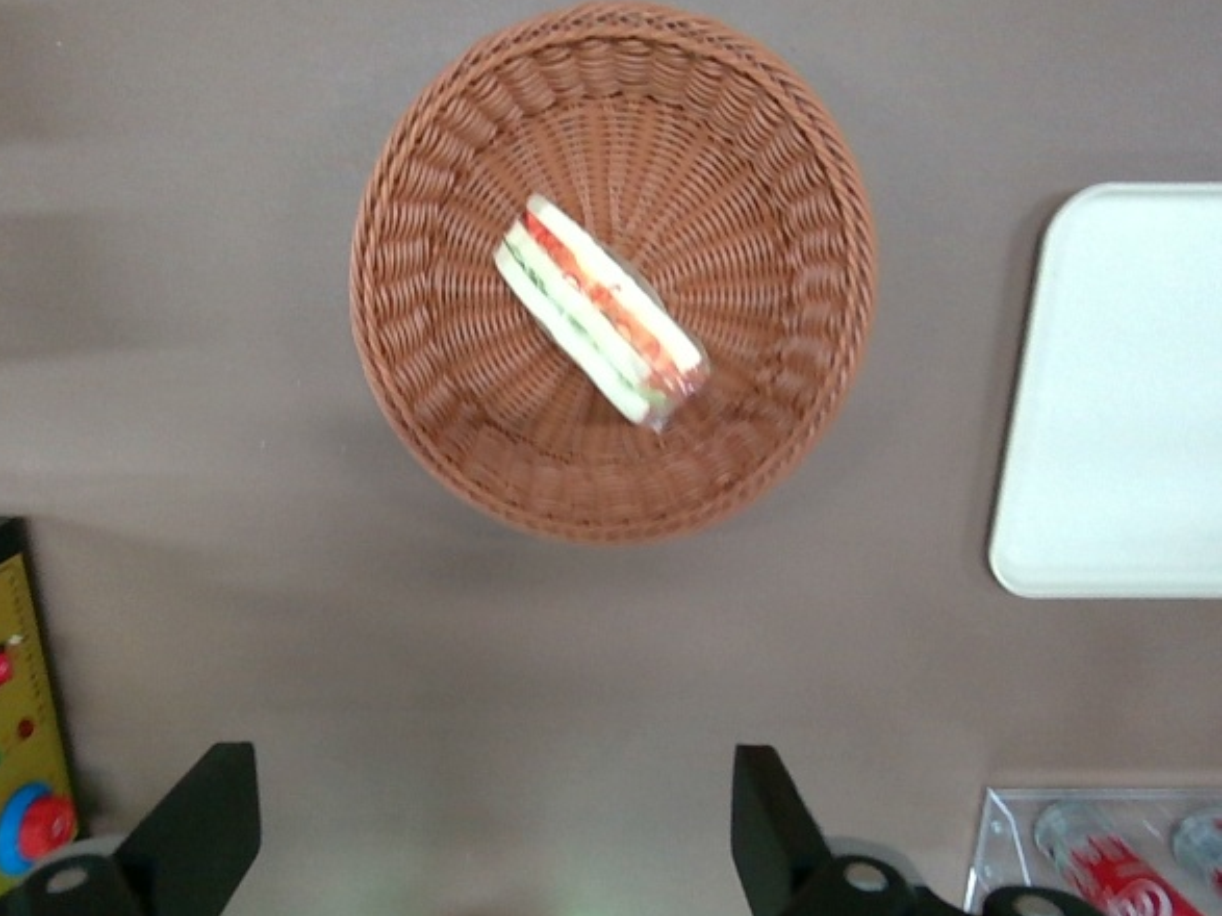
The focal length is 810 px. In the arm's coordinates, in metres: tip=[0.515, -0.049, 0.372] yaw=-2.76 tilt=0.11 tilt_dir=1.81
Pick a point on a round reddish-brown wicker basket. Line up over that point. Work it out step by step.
Round reddish-brown wicker basket: pixel (646, 117)
Going straight down, the gripper lands at: (547, 423)
Gap right in the image ≈ 0.059 m
Gap up in the image ≈ 0.179 m
Image right, in the arm's axes = (cos(yaw), sin(yaw)) = (cos(-2.76), sin(-2.76)) = (-0.928, -0.372)
Image up, in the arm's axes = (-sin(yaw), cos(yaw)) = (0.372, -0.928)
Move = gap right · image right + gap up · image up = 0.059 · (-0.928, -0.372) + 0.179 · (0.372, -0.928) = (0.012, -0.188) m
Target = tip + move = (0.515, -0.049) + (0.012, -0.188) = (0.527, -0.237) m
Length of the move = √(0.012² + (-0.188)²) = 0.188 m
Already lined up (within 0.02 m)? 0.188 ≥ 0.02, so no
